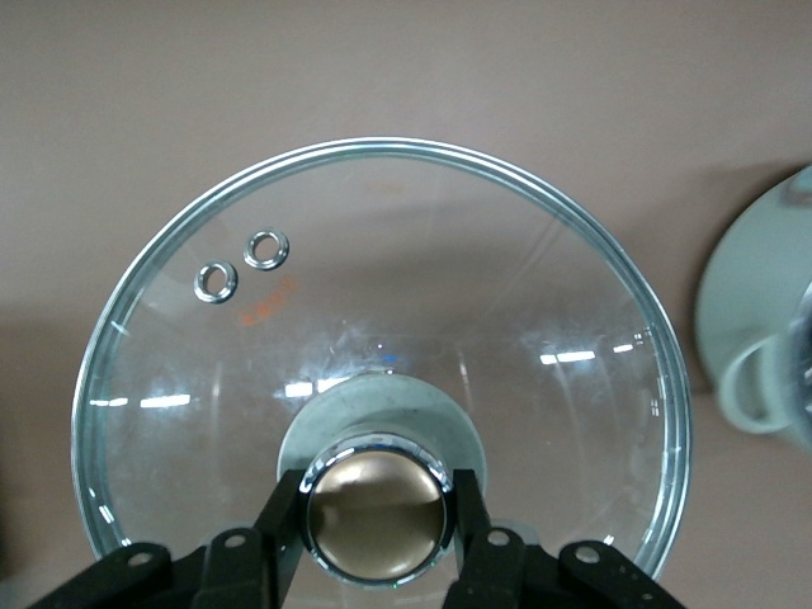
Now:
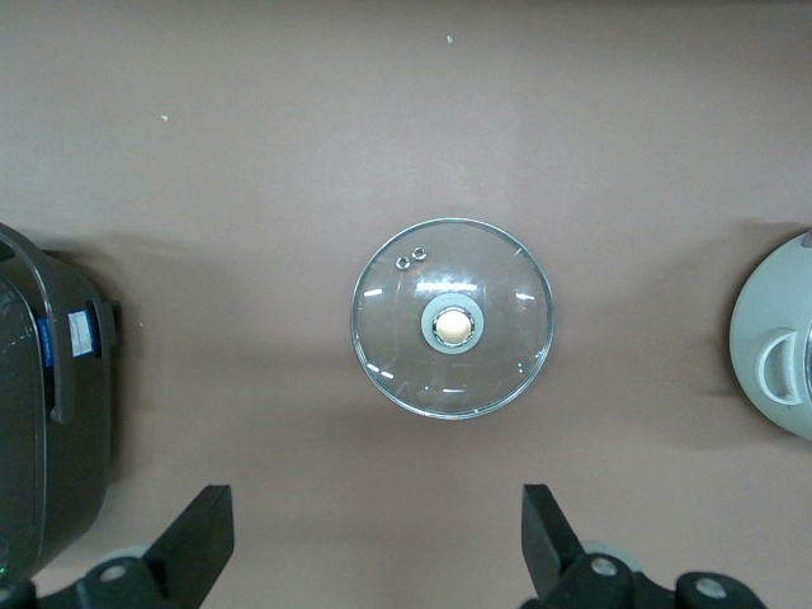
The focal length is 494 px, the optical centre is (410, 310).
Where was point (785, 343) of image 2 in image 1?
[760, 351]
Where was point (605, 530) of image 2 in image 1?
hidden
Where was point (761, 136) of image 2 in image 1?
[718, 47]
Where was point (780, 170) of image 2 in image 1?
[749, 92]
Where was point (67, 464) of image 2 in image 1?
out of view
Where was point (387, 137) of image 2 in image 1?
[215, 134]
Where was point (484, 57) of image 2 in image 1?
out of view
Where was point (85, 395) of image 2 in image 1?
out of view
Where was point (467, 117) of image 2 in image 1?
[312, 89]
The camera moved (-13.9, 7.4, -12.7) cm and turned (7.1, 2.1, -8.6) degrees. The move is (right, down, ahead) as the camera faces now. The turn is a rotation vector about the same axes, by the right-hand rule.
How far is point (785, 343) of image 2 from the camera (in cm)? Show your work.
Match in image 1: (760, 351)
Lens distortion: small
With the camera's turn undone = (760, 351) rotated by (-7.1, -2.1, 8.6) degrees = (727, 463)
Shift in y = 463 - 343 = 120 px
Pixels from centre = 463 - 310 = 153 px
Depth = (focal length × move down - pixels from centre × move ahead) / shift = (494 × 7.4 - 153 × (-12.7)) / 120 = (3655.6 - (-1943.1)) / 120 = 5598.7 / 120 = 46.7 cm
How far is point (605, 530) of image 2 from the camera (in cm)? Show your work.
Match in image 1: hidden, so can't triangulate
Depth ≈ 60.6 cm
